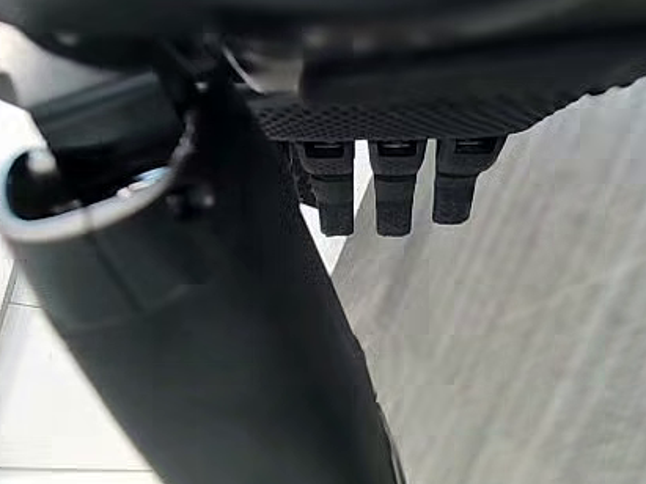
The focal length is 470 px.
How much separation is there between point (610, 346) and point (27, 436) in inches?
46.51

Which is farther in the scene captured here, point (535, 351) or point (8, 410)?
point (8, 410)

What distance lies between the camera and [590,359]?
26.89 inches

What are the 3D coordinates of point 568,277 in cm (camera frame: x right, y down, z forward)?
(39.8, 5.8, 75.0)

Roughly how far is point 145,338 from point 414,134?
0.072 metres

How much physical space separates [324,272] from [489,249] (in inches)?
35.26

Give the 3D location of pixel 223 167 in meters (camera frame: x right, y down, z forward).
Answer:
(-0.010, -0.007, 0.048)

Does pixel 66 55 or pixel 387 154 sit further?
pixel 387 154

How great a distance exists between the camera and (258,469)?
0.180 feet

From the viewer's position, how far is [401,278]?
1.086 meters

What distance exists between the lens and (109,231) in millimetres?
43

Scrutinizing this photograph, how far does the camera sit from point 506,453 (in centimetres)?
75.2

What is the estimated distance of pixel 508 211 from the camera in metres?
0.886

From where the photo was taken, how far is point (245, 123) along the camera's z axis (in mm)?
54

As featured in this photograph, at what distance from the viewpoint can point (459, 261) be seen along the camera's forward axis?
0.952m

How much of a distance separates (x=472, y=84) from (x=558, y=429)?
0.783 metres

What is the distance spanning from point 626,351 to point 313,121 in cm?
72.2

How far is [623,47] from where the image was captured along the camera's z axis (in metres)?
0.055

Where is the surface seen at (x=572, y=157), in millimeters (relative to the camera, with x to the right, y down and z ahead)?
(430, -145, 803)

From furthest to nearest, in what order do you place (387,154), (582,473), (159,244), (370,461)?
(582,473) > (387,154) > (370,461) > (159,244)

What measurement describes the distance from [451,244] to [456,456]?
0.414 m

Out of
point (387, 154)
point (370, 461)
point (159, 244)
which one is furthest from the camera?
point (387, 154)
